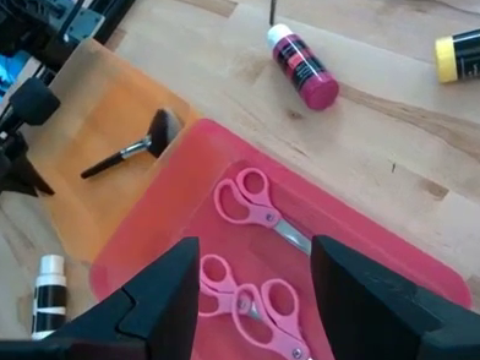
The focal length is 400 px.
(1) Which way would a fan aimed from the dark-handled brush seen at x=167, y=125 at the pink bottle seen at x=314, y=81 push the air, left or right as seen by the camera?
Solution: right
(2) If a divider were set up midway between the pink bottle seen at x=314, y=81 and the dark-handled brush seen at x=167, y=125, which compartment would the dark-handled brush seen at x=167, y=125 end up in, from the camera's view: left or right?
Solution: left
